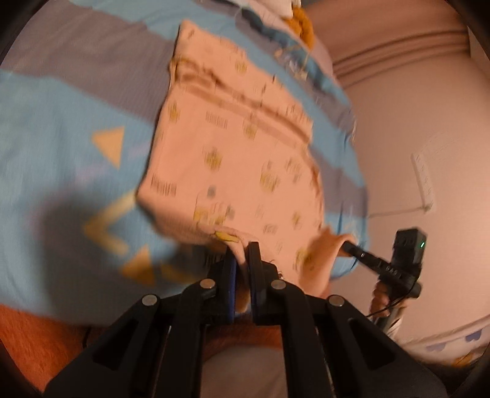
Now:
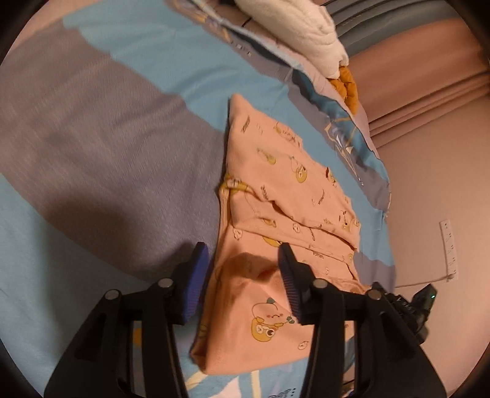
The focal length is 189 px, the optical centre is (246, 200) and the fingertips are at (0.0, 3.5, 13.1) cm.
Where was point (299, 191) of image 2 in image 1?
[241, 78]
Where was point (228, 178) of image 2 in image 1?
[175, 57]
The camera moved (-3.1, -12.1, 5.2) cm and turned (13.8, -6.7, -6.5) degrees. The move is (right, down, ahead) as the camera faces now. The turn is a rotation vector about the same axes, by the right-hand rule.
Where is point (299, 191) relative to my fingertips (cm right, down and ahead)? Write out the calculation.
Match in image 1: (241, 78)
Lens distortion: too large to triangulate
Estimated depth ≈ 26.1 cm
Right of the camera ≈ 7.7 cm
Down from the camera ≈ -1.3 cm
From the fingertips = (right, down, depth) - fingertips = (7.7, -1.3, 26.1) - (0.0, 3.5, 13.1) = (7.7, -4.8, 13.0) cm
Between the fingers? no
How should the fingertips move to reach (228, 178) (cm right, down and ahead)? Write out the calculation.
Match in image 1: (175, 57)
Lens distortion: too large to triangulate
Estimated depth ≈ 16.9 cm
Right of the camera = (x - centre x) * depth / focal length = (228 - 246) * 16.9 / 189 = -1.6 cm
Down from the camera = (y - centre y) * depth / focal length = (178 - 200) * 16.9 / 189 = -2.0 cm
From the fingertips = (right, down, depth) - fingertips = (-1.6, -2.0, 16.9) - (0.0, 3.5, 13.1) = (-1.6, -5.5, 3.8) cm
Between the fingers? no
